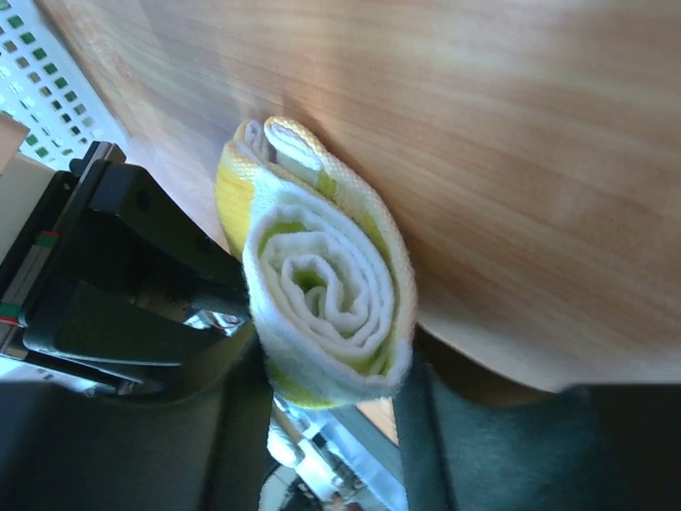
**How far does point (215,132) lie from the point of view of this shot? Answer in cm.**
Looks like 17.9 cm.

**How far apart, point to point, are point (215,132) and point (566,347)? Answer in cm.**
15.5 cm or so.

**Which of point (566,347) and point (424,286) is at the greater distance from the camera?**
Point (424,286) is deeper.

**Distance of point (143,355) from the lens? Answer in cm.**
Somewhere near 14.2 cm.

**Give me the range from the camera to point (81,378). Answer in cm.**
14.2 cm, roughly.

